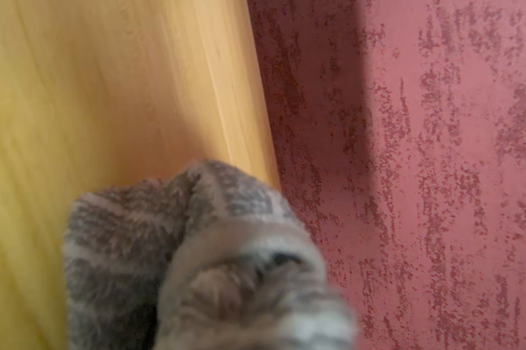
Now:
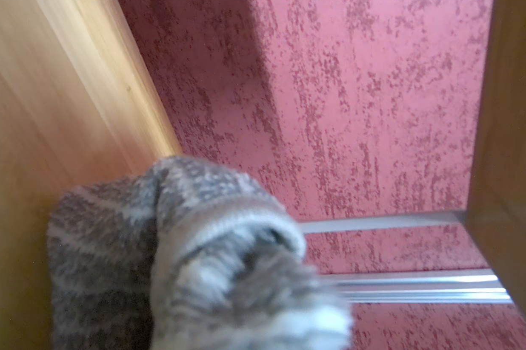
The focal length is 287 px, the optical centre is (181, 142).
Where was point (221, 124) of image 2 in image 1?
[327, 204]
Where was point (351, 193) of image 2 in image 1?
[476, 328]
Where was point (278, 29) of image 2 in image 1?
[410, 134]
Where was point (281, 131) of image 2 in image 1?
[394, 231]
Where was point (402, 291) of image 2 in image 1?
out of view
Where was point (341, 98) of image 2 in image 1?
[477, 218]
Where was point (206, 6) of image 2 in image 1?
[337, 99]
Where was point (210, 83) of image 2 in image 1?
[325, 165]
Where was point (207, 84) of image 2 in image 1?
[322, 165]
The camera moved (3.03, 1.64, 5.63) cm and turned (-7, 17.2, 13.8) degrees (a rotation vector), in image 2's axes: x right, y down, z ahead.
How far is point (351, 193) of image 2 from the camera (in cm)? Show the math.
In image 1: (476, 328)
Lens distortion: small, but non-square pixels can throw off triangulation
Estimated depth: about 41.6 cm
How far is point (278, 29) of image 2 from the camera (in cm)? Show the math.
In image 1: (410, 134)
Lens distortion: small, but non-square pixels can throw off triangulation
Estimated depth: about 31.1 cm
